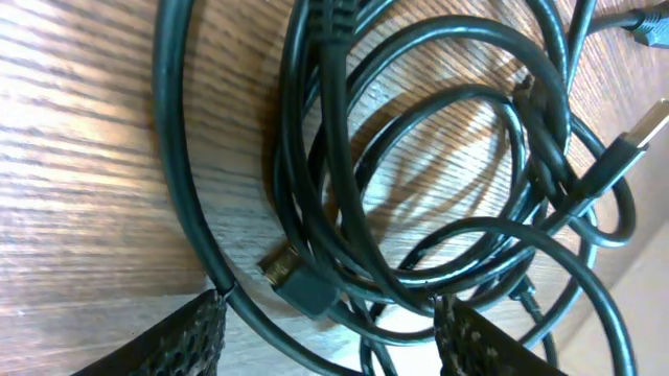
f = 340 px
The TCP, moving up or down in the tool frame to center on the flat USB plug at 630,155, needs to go 3.6 cm up.
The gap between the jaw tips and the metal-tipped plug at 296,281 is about 1.7 cm.
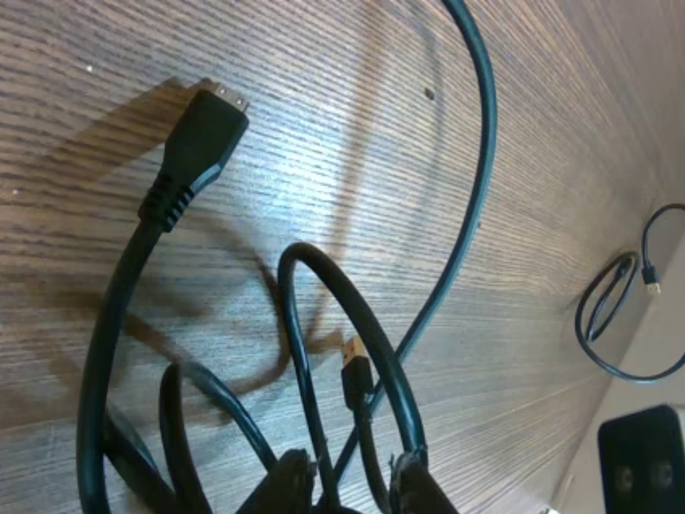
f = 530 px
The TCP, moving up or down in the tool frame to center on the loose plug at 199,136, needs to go 4.9 cm up.
